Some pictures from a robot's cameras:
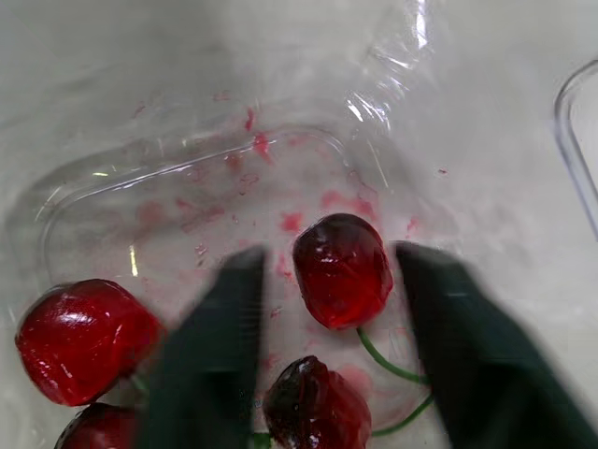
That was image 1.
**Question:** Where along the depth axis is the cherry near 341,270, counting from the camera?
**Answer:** 91 millimeters

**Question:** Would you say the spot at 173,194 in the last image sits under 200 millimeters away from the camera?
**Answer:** Yes

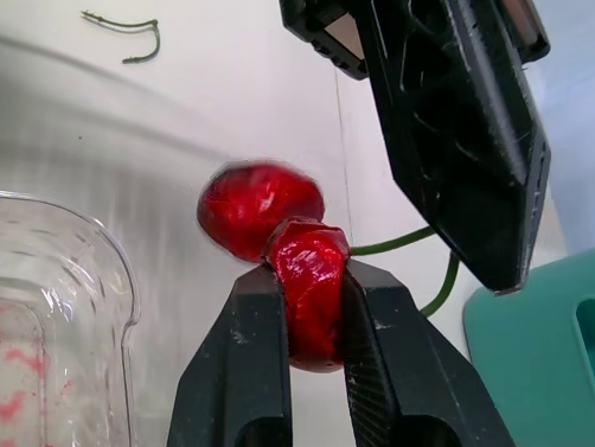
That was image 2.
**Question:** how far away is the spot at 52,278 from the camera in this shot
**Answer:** 220 millimeters

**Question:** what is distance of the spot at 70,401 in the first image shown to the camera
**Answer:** 87 millimeters

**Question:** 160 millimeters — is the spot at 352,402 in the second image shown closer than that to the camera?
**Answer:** Yes

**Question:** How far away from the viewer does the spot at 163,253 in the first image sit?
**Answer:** 117 millimeters

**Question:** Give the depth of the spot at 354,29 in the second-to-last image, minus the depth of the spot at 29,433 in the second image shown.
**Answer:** -71 millimeters

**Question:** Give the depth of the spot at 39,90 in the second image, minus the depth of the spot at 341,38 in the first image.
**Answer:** 126 millimeters

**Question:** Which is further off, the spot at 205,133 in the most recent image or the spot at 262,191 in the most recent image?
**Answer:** The spot at 205,133 in the most recent image

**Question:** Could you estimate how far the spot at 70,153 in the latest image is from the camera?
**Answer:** 249 millimeters

